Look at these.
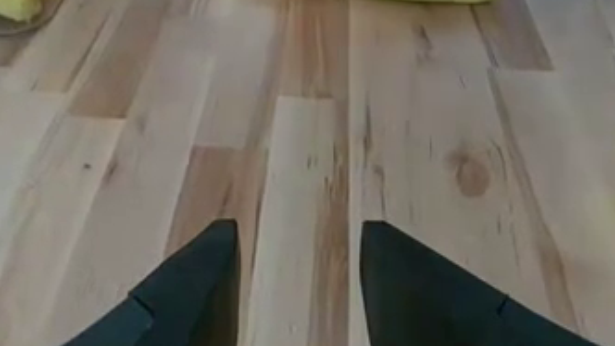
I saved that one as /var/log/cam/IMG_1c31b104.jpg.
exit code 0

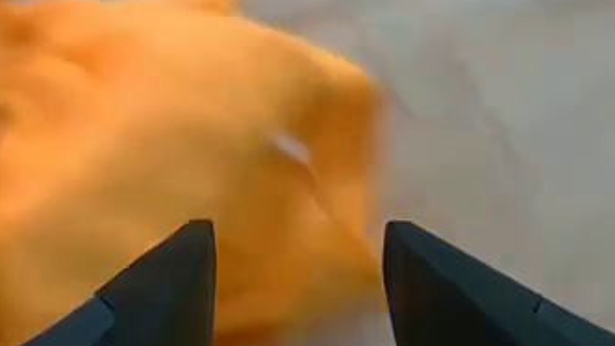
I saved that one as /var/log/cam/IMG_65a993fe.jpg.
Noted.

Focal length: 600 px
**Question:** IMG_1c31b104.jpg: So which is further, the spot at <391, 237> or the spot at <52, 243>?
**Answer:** the spot at <52, 243>

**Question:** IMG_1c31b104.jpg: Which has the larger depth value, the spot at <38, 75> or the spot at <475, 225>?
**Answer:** the spot at <38, 75>

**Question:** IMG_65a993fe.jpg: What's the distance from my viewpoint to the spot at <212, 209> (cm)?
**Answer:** approximately 18.5cm

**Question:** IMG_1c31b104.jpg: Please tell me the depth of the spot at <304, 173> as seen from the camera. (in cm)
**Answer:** approximately 32.7cm

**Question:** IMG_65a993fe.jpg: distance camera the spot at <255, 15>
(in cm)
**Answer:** approximately 29.7cm

